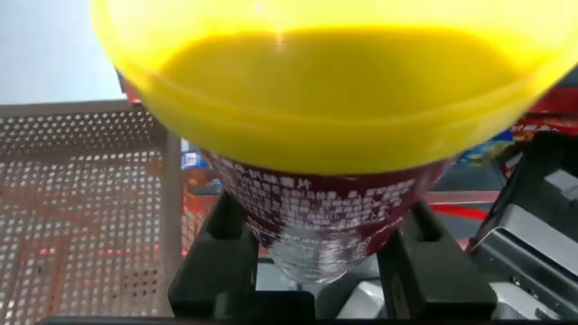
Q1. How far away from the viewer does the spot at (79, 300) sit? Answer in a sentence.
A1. The spot at (79, 300) sits 35.1 cm from the camera.

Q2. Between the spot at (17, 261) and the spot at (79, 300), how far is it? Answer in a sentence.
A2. In the real scene, the spot at (79, 300) and the spot at (17, 261) are separated by 9.2 cm, point to point.

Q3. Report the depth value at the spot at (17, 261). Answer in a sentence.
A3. From the lens, the spot at (17, 261) is about 35.8 cm away.

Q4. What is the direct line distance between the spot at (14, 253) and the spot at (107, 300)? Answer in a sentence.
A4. The 3D distance between the spot at (14, 253) and the spot at (107, 300) comes to 13.0 cm.

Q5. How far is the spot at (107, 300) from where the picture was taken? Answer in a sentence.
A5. The camera sees the spot at (107, 300) at a depth of 35.5 cm.

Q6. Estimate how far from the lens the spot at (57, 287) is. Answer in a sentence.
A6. The spot at (57, 287) lies at roughly 35.4 cm from the camera.

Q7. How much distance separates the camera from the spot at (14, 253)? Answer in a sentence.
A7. The spot at (14, 253) is at a depth of 36.0 cm.

